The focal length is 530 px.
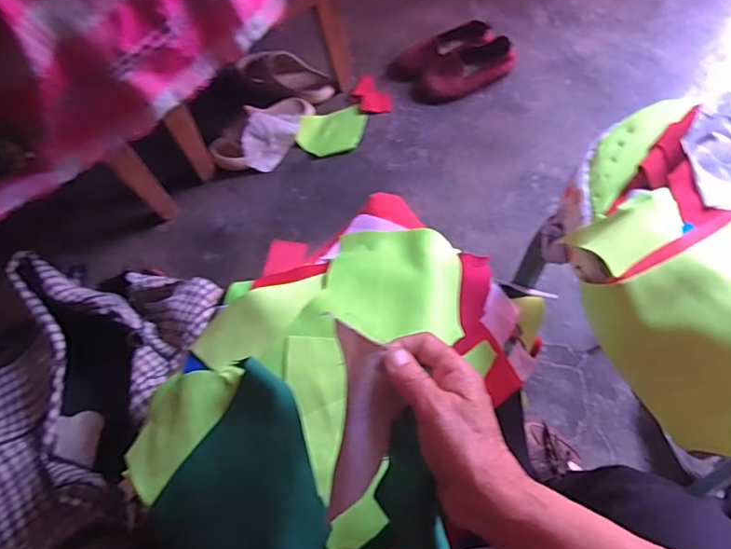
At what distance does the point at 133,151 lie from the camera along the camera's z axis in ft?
2.84

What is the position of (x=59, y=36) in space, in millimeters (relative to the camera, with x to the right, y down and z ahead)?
(-332, -260, 613)

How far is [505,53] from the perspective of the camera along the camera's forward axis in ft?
3.35

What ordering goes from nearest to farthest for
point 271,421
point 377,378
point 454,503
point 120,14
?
1. point 454,503
2. point 377,378
3. point 271,421
4. point 120,14

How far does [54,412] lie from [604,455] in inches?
29.54

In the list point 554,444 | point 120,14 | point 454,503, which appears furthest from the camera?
point 554,444

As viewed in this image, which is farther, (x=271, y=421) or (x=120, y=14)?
(x=120, y=14)

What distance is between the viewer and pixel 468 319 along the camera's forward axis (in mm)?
498

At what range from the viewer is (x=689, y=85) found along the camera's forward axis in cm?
104.0

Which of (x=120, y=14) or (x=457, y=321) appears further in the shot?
(x=120, y=14)

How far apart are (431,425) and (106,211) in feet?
3.01

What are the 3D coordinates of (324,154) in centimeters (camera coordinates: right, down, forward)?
(-7.5, -22.9, 101.3)

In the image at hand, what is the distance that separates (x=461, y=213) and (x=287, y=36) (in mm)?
574

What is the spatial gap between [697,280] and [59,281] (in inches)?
31.62

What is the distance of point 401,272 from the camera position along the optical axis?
507mm

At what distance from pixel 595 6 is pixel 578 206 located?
92.4 cm

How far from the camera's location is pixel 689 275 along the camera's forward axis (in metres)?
0.37

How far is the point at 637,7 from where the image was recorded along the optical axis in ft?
3.64

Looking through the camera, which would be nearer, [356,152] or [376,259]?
[376,259]

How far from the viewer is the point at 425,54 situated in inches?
41.35

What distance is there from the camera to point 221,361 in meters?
0.49

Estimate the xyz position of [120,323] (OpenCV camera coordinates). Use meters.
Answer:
(-0.343, 0.070, 0.784)

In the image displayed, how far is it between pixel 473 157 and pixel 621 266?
0.64 m
